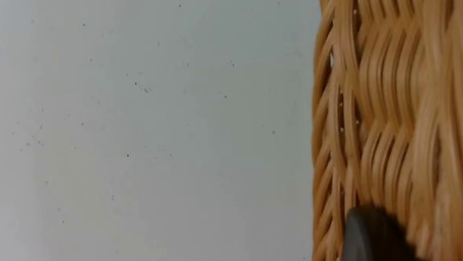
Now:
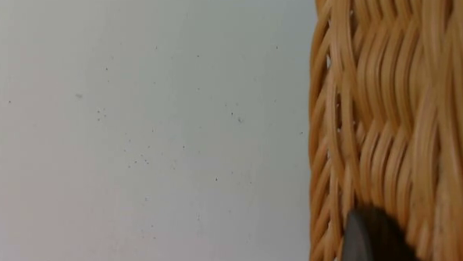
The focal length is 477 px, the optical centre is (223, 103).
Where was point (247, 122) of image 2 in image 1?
[153, 87]
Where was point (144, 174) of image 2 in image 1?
[34, 154]
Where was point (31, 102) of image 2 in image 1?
out of view
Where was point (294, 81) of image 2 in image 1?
[207, 36]
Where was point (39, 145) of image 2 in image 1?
out of view
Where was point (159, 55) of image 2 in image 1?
[31, 23]
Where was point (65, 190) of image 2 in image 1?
out of view
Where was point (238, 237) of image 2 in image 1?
[161, 216]
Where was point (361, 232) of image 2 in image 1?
on the gripper
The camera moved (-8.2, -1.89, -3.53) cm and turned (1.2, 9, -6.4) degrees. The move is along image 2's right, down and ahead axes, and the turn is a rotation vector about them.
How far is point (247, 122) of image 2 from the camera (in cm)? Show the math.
Match in image 1: (153, 87)
Lens distortion: small
Without the rotation = (153, 87) rotated by (-1.2, -9, 6.4) degrees = (76, 84)
Parallax in x = 76 − 247 = -171 px
Pixels from centre = 76 − 223 = -147 px
Depth = (focal length × move right − pixels from centre × move ahead) / parallax = (477 × (-8.2) − (-147) × (-3.53)) / (-171) = (-3911.4 − 518.91) / (-171) = -4430.31 / (-171) = 25.9 cm
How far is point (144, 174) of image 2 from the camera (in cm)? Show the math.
Match in image 1: (34, 154)
Lens distortion: small
Without the rotation = (34, 154) rotated by (-1.2, -9, 6.4) degrees = (-65, 141)
Parallax in x = -65 − 144 = -209 px
Pixels from centre = -65 − 223 = -288 px
Depth = (focal length × move right − pixels from centre × move ahead) / parallax = (477 × (-8.2) − (-288) × (-3.53)) / (-209) = (-3911.4 − 1016.64) / (-209) = -4928.04 / (-209) = 23.6 cm
